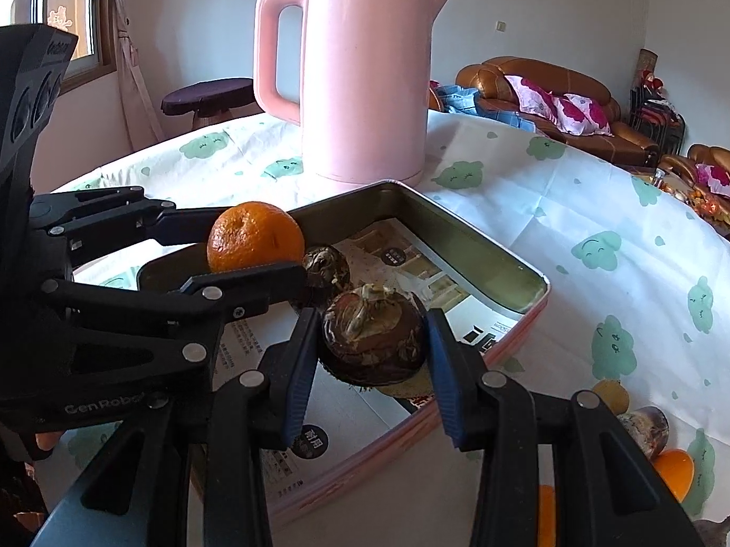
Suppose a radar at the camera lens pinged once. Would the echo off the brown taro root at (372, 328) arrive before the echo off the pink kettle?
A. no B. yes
B
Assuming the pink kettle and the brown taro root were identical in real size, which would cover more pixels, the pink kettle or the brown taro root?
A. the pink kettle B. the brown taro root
B
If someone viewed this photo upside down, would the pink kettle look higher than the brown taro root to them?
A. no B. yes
A
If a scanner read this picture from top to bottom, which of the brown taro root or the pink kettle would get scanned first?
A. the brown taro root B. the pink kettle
B
